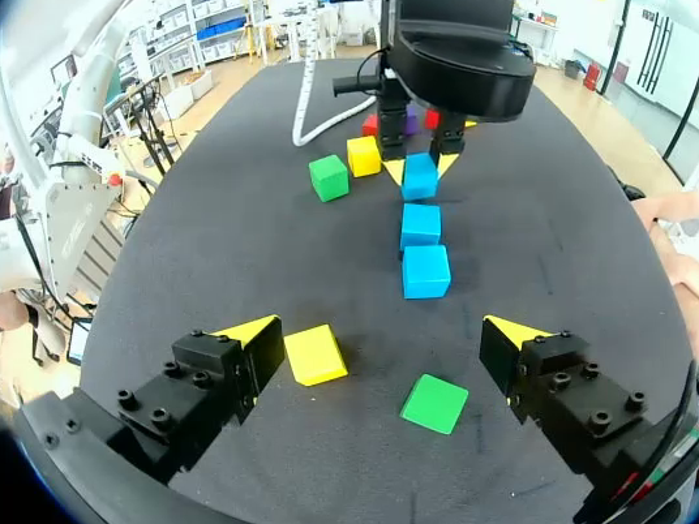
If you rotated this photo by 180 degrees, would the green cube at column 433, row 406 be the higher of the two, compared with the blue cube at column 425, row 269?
yes

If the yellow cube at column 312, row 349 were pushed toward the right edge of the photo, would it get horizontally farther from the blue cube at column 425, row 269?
no

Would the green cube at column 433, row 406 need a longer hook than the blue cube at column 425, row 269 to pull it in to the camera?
no

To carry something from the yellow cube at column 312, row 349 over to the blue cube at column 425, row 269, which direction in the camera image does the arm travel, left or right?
right

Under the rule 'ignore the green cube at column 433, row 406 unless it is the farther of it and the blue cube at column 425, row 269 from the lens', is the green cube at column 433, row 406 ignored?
yes

